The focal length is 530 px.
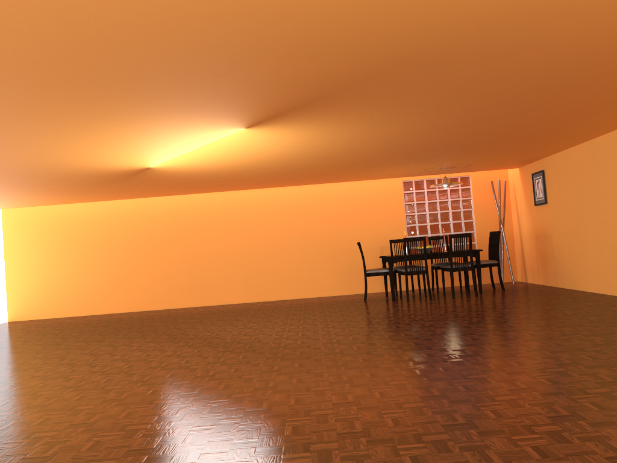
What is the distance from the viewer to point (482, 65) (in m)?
3.05

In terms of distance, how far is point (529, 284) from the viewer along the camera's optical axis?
764cm

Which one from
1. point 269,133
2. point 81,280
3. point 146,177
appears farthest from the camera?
point 81,280

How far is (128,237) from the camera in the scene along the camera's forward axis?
8.38m

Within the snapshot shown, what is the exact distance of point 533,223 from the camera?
25.0 feet

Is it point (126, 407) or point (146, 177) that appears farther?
point (146, 177)

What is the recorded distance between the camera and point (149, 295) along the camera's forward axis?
8348 mm

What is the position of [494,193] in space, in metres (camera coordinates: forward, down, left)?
(8.15, -0.58, -2.84)

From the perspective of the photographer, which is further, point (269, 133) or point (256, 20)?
point (269, 133)

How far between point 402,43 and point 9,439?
260 cm

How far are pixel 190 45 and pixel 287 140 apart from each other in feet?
7.41

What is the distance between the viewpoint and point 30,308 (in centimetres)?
835

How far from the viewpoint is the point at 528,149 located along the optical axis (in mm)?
6235

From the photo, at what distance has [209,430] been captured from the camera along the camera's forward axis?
7.58 feet

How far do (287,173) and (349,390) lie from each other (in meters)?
4.23

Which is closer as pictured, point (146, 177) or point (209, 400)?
point (209, 400)

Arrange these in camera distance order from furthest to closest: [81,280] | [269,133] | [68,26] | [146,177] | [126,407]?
1. [81,280]
2. [146,177]
3. [269,133]
4. [126,407]
5. [68,26]

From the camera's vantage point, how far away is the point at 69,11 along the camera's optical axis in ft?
6.64

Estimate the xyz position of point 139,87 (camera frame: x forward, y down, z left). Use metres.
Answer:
(2.97, -0.80, 0.94)

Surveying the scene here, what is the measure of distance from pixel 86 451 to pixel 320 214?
6414 mm

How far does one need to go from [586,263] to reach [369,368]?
4175mm

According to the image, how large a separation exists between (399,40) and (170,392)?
225 cm

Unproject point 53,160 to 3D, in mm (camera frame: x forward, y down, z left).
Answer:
(4752, -630, 2264)
